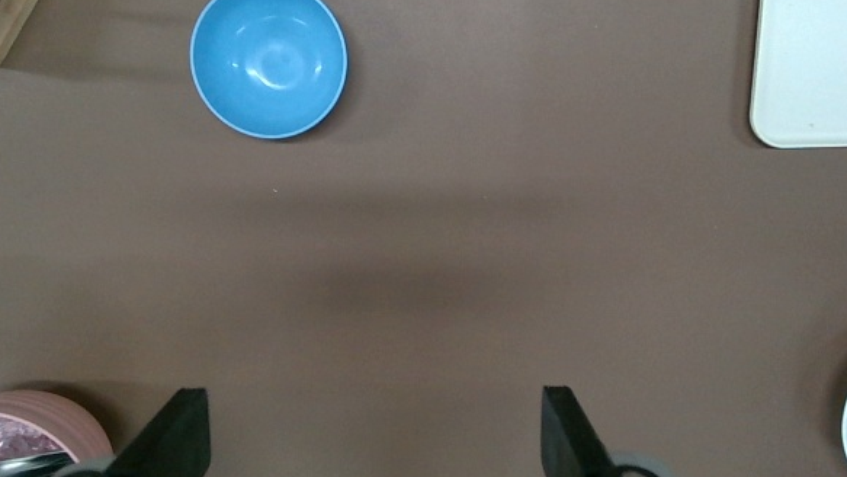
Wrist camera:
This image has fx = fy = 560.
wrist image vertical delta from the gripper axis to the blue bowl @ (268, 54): 15.1 centimeters up
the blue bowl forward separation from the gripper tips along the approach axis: 37.1 centimeters
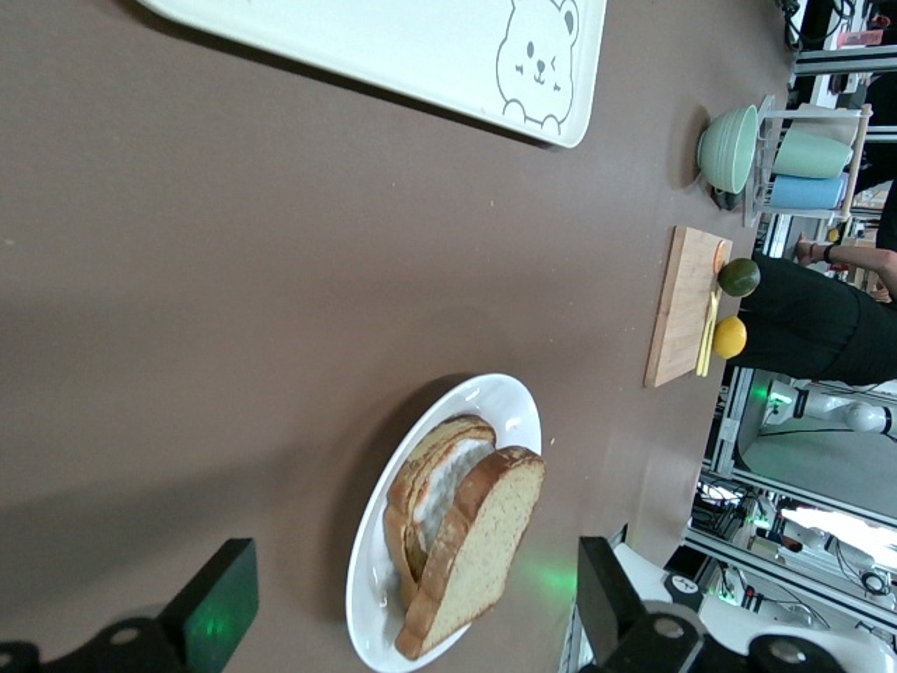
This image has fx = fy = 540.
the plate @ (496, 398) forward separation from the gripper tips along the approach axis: 24.9 centimeters
